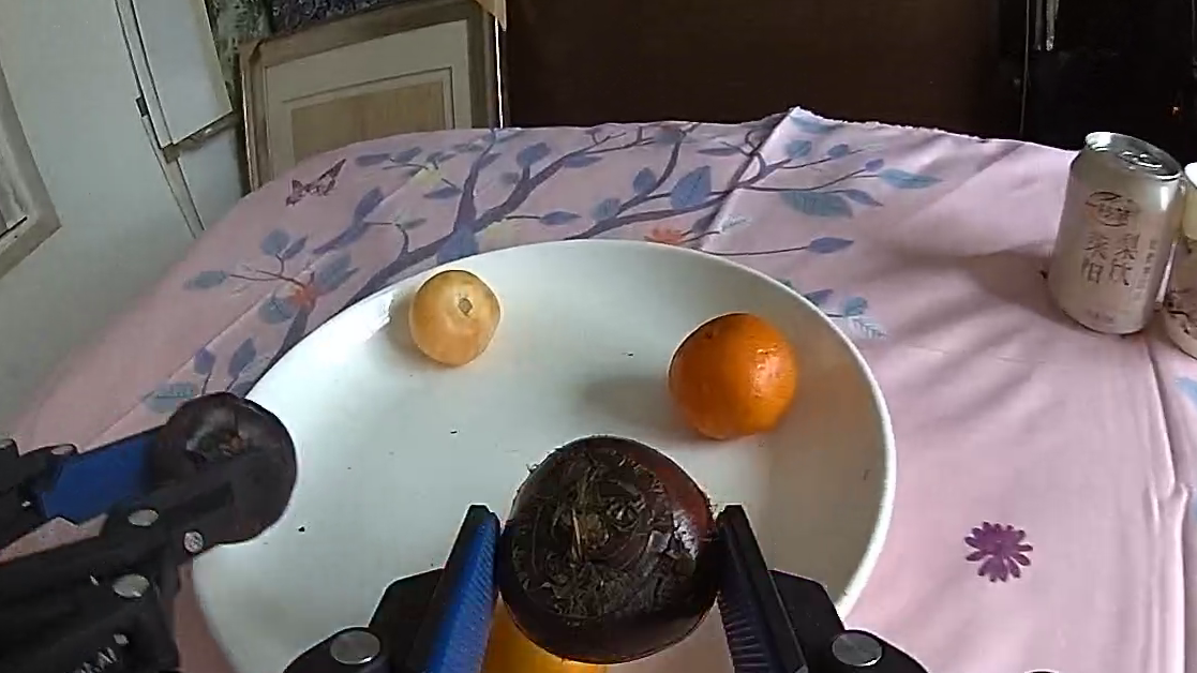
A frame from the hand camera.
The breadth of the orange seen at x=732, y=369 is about 4.6 centimetres.
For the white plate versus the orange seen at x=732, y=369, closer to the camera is the orange.
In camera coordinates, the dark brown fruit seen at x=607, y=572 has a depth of 10.8 centimetres.
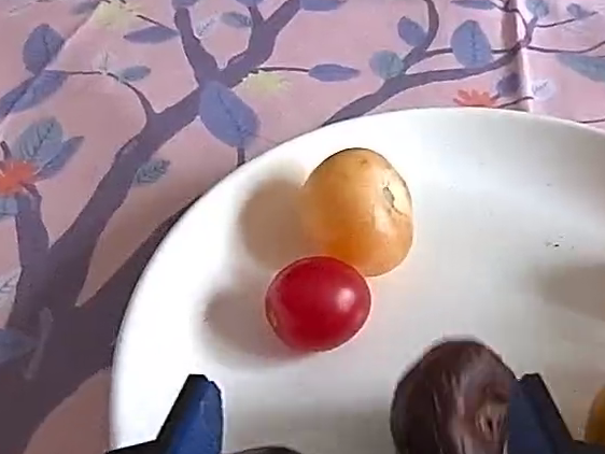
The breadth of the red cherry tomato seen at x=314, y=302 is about 3.0 centimetres.
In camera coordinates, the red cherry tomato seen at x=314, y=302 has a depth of 19.1 centimetres.
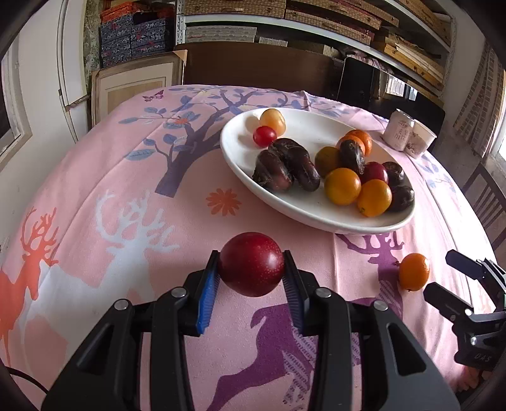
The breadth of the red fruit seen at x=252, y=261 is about 3.6 centimetres.
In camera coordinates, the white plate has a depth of 29.7 centimetres.
